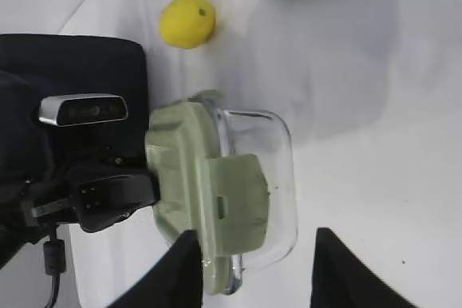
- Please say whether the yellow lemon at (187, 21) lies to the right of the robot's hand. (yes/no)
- No
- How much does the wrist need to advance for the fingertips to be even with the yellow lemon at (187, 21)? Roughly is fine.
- 0.33 m
